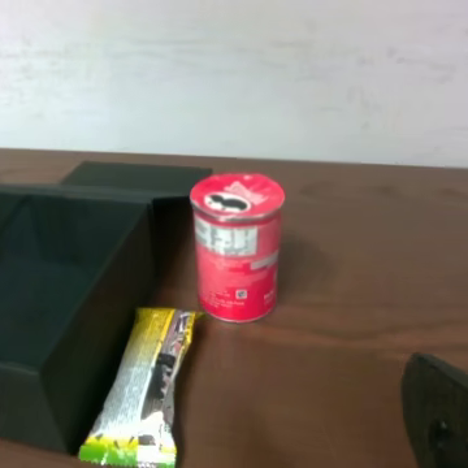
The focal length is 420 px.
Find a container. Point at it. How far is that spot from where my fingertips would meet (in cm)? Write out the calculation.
Where the fingertips would meet: at (190, 386), depth ≈ 9.5 cm
Container: at (237, 200), depth ≈ 31.4 cm
Forward = object depth − fingertip depth = 31.4 − 9.5 = 21.9 cm
Right of the fingertips ≈ 3.4 cm
Down from the fingertips ≈ -5.8 cm
Distance = √(forward² + right² + down²) = √(21.9² + 3.4² + (-5.8)²) = 22.9 cm
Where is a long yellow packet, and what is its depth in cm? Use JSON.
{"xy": [130, 441], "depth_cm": 24.9}
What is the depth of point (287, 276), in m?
0.390
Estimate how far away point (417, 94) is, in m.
0.535
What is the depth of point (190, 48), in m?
0.577
